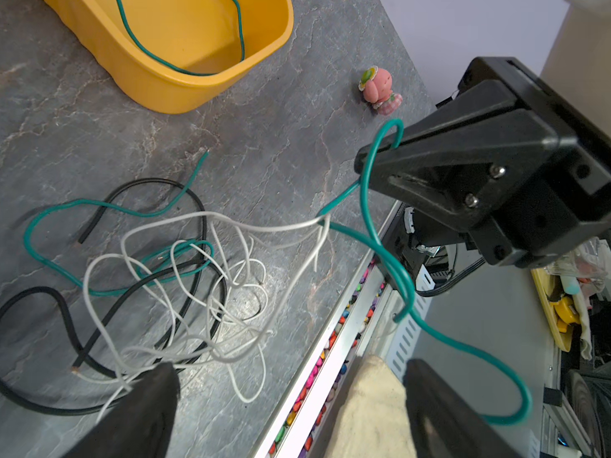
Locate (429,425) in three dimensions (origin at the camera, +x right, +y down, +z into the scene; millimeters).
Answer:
(35, 51, 84)

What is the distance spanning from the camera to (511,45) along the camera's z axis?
48.8 centimetres

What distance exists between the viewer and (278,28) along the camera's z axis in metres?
0.24

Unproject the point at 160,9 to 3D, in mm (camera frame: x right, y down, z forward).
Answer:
(-126, -178, 228)

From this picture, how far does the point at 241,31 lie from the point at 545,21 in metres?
0.48

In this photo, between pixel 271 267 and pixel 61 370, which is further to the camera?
pixel 271 267

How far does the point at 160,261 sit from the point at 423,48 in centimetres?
58.6

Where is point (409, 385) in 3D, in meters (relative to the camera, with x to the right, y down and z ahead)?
(0.033, 0.047, 0.095)

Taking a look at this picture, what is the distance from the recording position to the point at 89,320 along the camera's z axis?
0.17m

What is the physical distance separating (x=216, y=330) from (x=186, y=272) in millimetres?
52

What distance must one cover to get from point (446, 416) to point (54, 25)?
297mm

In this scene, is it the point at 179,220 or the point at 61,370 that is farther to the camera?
the point at 179,220

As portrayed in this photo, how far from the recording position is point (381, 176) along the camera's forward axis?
14.8 centimetres

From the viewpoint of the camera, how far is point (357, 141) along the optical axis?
0.37 metres

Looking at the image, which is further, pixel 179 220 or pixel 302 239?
pixel 302 239

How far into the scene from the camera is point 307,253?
11.43 inches

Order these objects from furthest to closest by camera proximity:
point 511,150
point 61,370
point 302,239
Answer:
1. point 302,239
2. point 61,370
3. point 511,150

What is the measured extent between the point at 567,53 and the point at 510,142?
0.05 meters

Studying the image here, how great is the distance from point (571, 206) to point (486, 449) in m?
0.12

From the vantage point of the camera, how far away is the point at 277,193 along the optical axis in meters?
0.28

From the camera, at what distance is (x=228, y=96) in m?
0.26

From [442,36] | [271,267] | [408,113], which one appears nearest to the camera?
[271,267]

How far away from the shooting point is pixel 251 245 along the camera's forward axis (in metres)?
0.25
